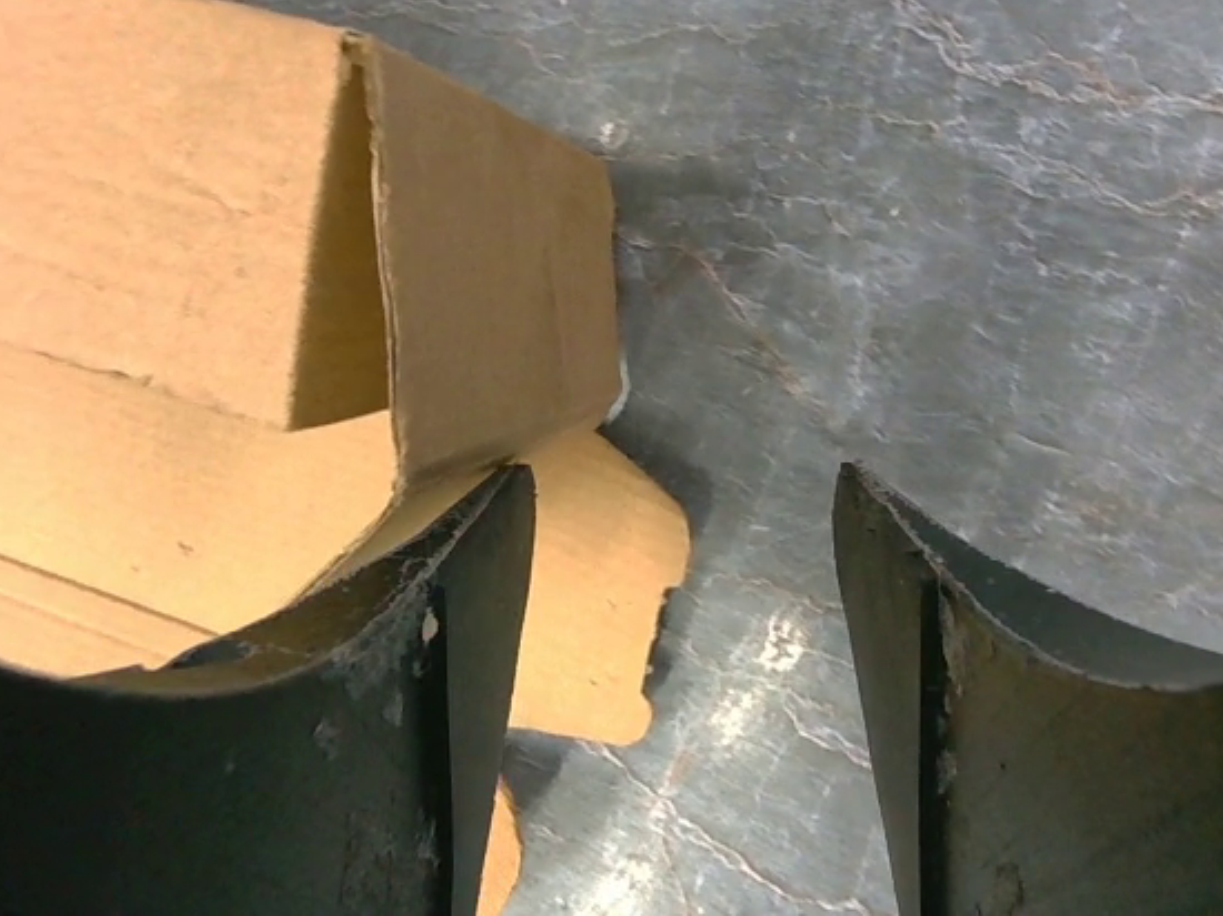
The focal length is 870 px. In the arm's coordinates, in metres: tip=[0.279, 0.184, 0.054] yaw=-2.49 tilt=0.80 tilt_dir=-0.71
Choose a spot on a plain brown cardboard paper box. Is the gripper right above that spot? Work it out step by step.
Plain brown cardboard paper box: pixel (301, 287)
Where the gripper would land: (723, 447)
Gap right in the image ≈ -0.036 m
Gap up in the image ≈ 0.035 m
Image right, in the arm's axes = (cos(yaw), sin(yaw)) = (cos(-2.49), sin(-2.49)) = (-0.795, -0.606)
Image up, in the arm's axes = (-sin(yaw), cos(yaw)) = (0.606, -0.795)
Move = gap right × image right + gap up × image up = -0.036 × (-0.795, -0.606) + 0.035 × (0.606, -0.795) = (0.050, -0.006) m
New position = tip + move = (0.279, 0.184) + (0.050, -0.006) = (0.329, 0.178) m
Length of the move = √(0.050² + (-0.006)²) = 0.050 m
Lined up (within 0.02 m)? 0.050 ≥ 0.02, so no
